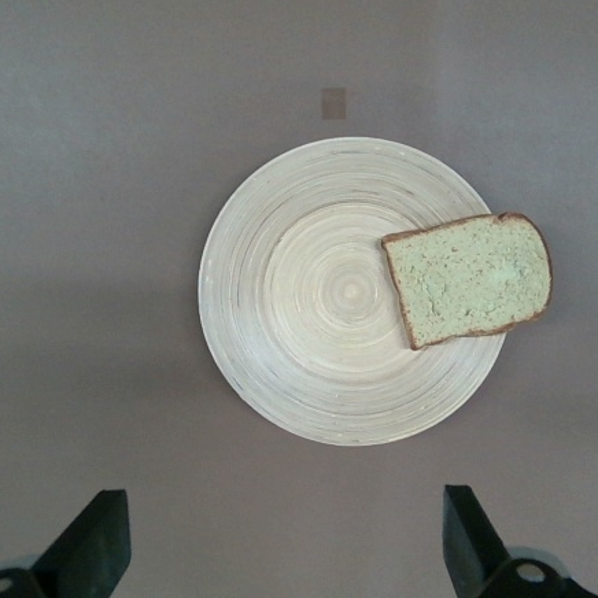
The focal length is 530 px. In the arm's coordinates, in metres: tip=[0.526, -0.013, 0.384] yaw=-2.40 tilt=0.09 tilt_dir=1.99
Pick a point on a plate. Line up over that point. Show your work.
Plate: pixel (320, 305)
Spot straight below the gripper: (323, 293)
Gap right in the picture ≈ -0.003 m
Gap up in the picture ≈ -0.012 m
Picture right, in the arm's axes = (cos(yaw), sin(yaw)) = (cos(-2.40), sin(-2.40)) = (-0.737, -0.675)
Picture up, in the arm's axes = (-sin(yaw), cos(yaw)) = (0.675, -0.737)
Move = gap right × picture right + gap up × picture up = -0.003 × (-0.737, -0.675) + (-0.012) × (0.675, -0.737) = (-0.006, 0.011) m
New position = tip + move = (0.526, -0.013) + (-0.006, 0.011) = (0.520, -0.002) m
Length of the move = √((-0.006)² + 0.011²) = 0.013 m
Lined up before moving (within 0.02 m)? 0.013 < 0.02, so yes
